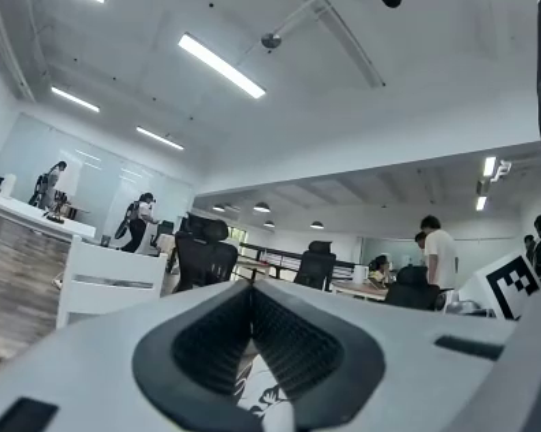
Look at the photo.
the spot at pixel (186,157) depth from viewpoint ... 5745mm.
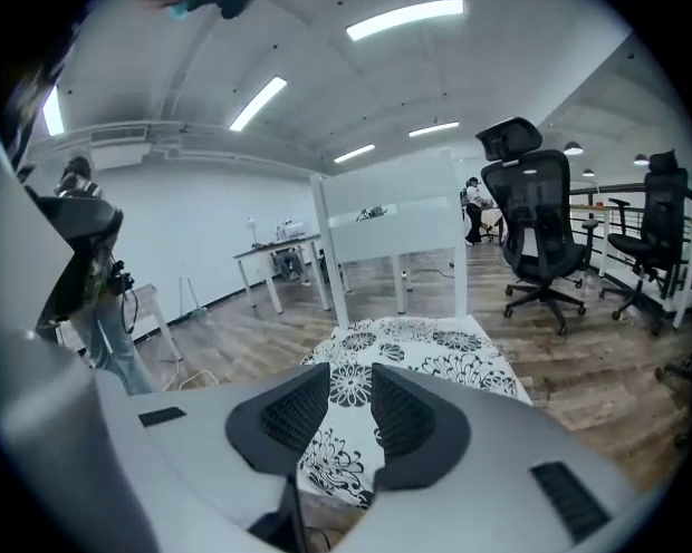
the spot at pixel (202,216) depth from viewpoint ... 2597mm.
